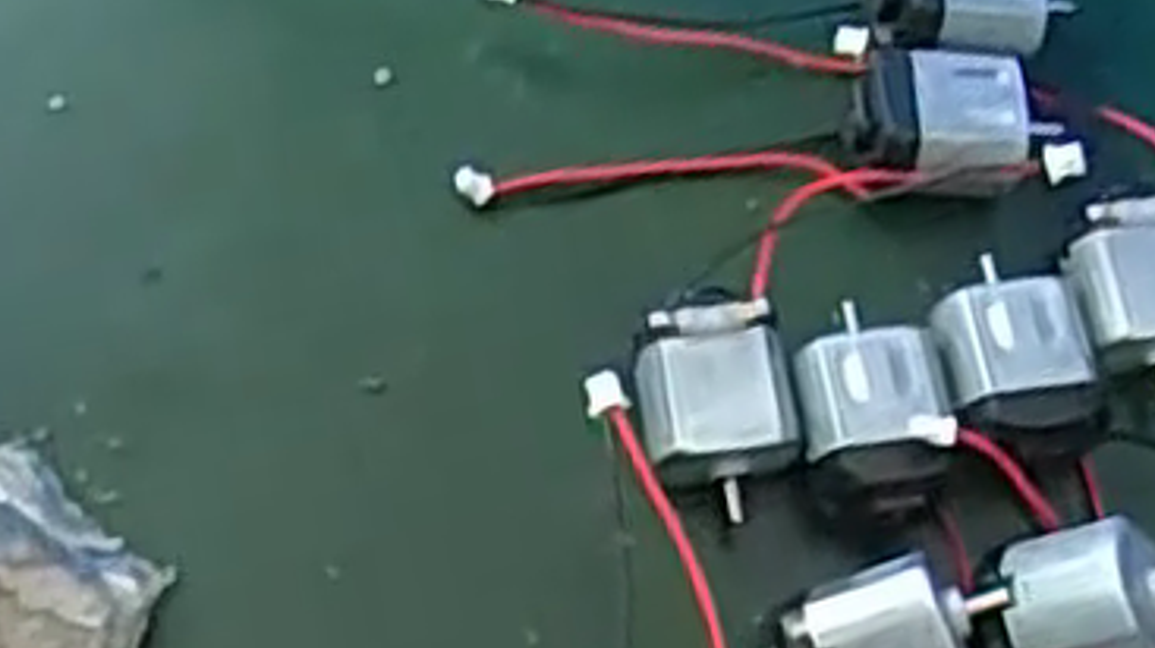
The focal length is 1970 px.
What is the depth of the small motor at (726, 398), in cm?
25.6
